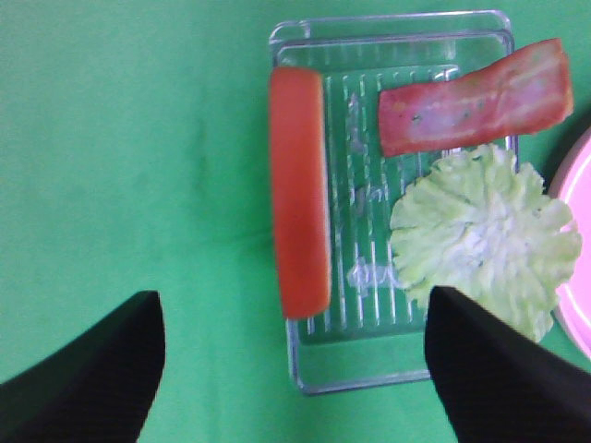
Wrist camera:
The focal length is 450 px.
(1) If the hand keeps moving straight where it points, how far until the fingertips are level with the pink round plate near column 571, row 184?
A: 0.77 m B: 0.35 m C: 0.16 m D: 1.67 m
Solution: C: 0.16 m
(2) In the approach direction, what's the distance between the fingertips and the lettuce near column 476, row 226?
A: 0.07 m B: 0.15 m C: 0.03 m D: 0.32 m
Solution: B: 0.15 m
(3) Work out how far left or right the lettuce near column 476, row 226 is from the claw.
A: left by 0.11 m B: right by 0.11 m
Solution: B: right by 0.11 m
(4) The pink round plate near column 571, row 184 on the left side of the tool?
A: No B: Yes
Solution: A: No
